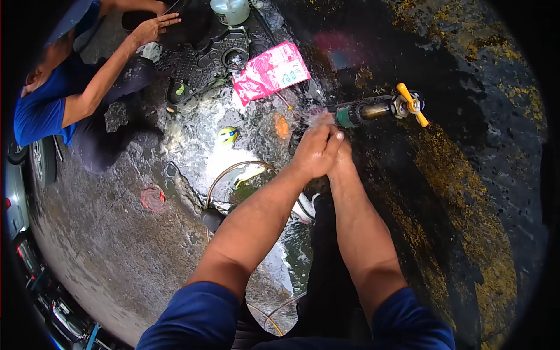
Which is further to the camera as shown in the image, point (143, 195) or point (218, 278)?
point (143, 195)

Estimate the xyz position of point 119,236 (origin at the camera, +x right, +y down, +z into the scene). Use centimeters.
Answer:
(-120.4, 40.1, 88.6)

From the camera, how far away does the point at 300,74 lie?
0.628 metres

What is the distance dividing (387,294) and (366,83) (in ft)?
1.596

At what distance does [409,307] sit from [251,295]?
1272 millimetres

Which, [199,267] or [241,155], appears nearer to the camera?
[199,267]

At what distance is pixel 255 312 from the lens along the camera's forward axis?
127.5 centimetres

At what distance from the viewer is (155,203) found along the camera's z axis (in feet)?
2.759

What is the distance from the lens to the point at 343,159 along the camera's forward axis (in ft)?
1.198

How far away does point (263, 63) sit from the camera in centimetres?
61.8

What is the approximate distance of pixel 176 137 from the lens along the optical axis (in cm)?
74.2

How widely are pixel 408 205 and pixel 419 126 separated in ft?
0.871

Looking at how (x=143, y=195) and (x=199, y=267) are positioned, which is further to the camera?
(x=143, y=195)

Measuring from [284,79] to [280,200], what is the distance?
564 mm

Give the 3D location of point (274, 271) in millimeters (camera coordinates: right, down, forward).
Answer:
(-40, 577, 1077)

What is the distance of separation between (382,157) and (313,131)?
30.2cm

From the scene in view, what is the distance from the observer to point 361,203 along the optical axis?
324 mm

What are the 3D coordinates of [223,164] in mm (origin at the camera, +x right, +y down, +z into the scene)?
(-271, -90, 822)

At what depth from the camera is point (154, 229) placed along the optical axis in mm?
897

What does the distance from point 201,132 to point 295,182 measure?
0.629 meters

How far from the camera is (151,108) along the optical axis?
0.674m
